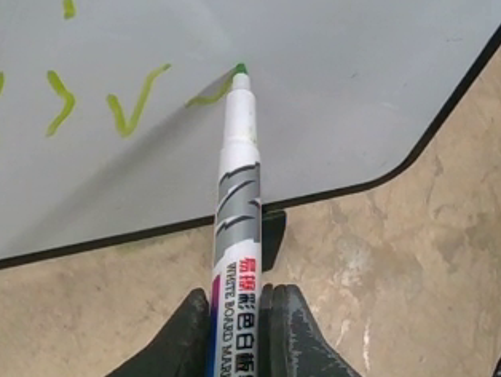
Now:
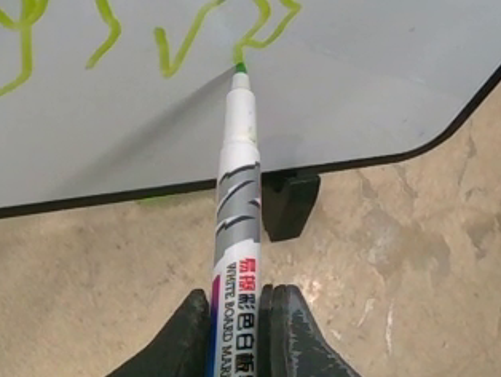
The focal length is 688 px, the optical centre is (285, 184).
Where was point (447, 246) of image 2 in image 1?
[419, 264]
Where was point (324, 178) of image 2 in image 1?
[292, 211]
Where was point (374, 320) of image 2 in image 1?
[350, 340]
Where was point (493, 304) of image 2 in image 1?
[467, 316]
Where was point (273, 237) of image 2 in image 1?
hidden
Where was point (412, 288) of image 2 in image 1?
[386, 307]
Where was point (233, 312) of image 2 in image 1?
on the gripper
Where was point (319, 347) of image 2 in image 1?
on the gripper
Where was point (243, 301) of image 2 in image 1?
on the gripper
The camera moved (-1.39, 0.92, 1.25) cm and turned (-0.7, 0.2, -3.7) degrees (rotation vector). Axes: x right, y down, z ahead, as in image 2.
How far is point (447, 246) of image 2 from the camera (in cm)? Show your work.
In image 1: (419, 264)
Lens distortion: small
Corrected for the turn = (419, 264) rotated by (0.7, -0.2, 3.7) degrees = (411, 264)
Shift in x = 411 - 447 = -36 px
Pixels from centre = 411 - 285 = 126 px
Depth = (focal length × move right - pixels from centre × move ahead) / shift = (688 × (-1.39) - 126 × 1.25) / (-36) = (-956.32 - 157.5) / (-36) = -1113.82 / (-36) = 30.9 cm
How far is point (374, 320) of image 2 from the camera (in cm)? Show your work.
In image 1: (350, 340)
Lens distortion: small
Corrected for the turn = (350, 340) rotated by (0.7, -0.2, 3.7) degrees = (338, 335)
Shift in x = 338 - 374 = -36 px
Pixels from centre = 338 - 285 = 53 px
Depth = (focal length × move right - pixels from centre × move ahead) / shift = (688 × (-1.39) - 53 × 1.25) / (-36) = (-956.32 - 66.25) / (-36) = -1022.57 / (-36) = 28.4 cm
